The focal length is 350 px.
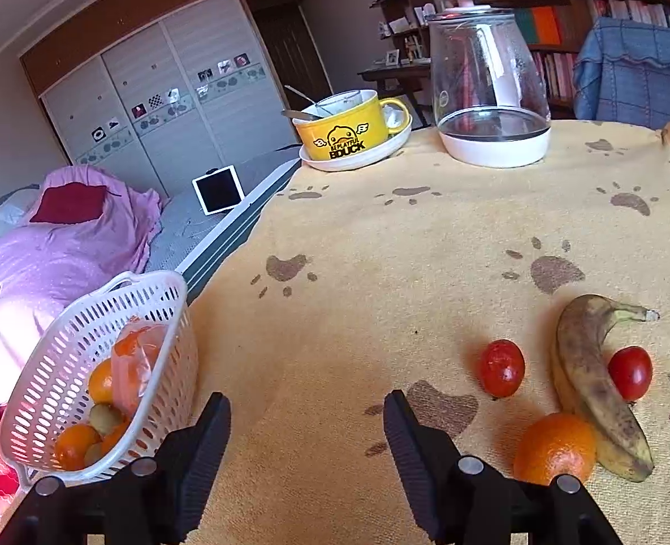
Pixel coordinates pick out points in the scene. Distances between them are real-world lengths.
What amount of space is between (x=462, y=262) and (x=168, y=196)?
12.170 ft

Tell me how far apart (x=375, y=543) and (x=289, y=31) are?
18.897 ft

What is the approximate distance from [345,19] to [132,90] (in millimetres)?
2428

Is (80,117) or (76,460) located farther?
(80,117)

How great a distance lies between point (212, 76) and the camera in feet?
9.679

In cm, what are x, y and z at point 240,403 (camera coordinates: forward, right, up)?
(21.1, -6.2, -8.6)

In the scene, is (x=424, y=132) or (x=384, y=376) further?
(x=424, y=132)

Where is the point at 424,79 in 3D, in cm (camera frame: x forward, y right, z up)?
(262.8, 79.5, 168.3)

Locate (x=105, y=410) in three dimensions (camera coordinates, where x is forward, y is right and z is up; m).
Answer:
(0.198, -0.166, -0.097)

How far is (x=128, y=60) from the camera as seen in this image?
2.588 m

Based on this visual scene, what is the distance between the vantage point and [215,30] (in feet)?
8.919

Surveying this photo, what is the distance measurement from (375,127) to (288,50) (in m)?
5.218

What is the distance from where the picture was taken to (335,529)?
0.132 m

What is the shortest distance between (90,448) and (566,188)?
1.534 ft

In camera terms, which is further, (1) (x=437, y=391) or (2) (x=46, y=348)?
(2) (x=46, y=348)

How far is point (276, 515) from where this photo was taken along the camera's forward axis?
14.3 cm

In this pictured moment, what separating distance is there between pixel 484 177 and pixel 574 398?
0.906ft

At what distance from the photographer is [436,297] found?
0.237m

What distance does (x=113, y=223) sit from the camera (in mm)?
1482

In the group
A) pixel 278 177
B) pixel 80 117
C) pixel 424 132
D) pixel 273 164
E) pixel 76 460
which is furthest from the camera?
pixel 80 117

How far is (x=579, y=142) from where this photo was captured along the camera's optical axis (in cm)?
36.3

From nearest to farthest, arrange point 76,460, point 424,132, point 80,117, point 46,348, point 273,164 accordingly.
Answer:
point 76,460, point 46,348, point 424,132, point 273,164, point 80,117

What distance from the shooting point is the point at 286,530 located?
0.135 meters
